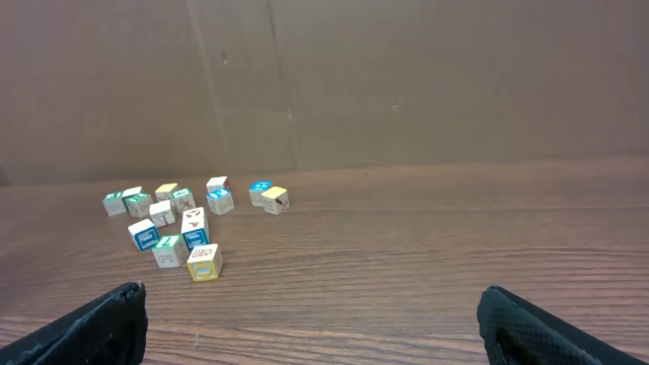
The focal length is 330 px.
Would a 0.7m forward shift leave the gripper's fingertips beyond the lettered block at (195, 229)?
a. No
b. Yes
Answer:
b
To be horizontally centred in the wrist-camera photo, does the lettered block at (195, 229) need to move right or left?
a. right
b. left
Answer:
a
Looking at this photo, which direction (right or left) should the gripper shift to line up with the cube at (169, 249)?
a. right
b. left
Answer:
b
